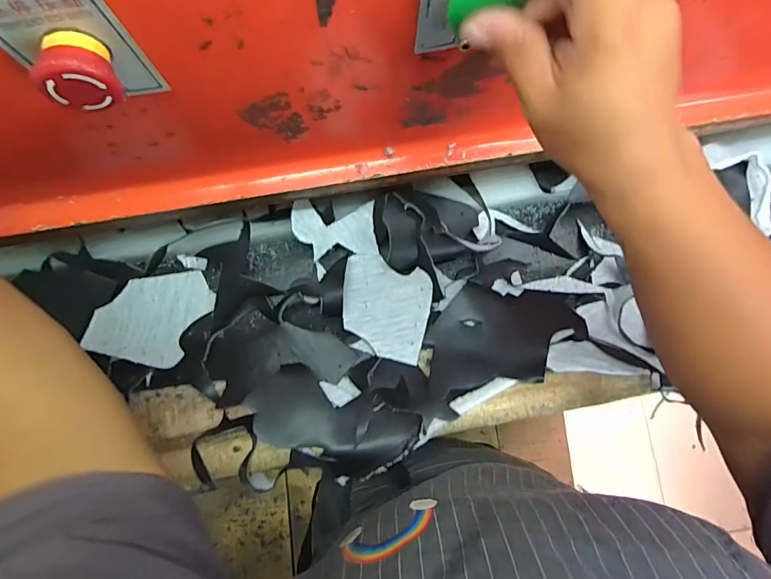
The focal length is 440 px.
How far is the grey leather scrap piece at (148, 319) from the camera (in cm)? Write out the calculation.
Edges: (95, 311), (212, 310)
Physical size ~ 12.4 cm
Size in pixels = sqrt((212 - 95)**2 + (311 - 310)**2) = 117 px
Distance = focal length * physical size / size in pixels = 440 * 12.4 / 117 = 46.6 cm
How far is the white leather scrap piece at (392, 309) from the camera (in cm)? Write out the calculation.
Edges: (380, 255), (380, 357)
Physical size ~ 10.7 cm
Size in pixels = 357 - 255 = 102 px
Distance = focal length * physical size / size in pixels = 440 * 10.7 / 102 = 46.2 cm
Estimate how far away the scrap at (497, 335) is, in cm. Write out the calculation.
Edges: (429, 370), (587, 328)
Physical size ~ 16.7 cm
Size in pixels = sqrt((587 - 429)**2 + (370 - 328)**2) = 163 px
Distance = focal length * physical size / size in pixels = 440 * 16.7 / 163 = 45.1 cm
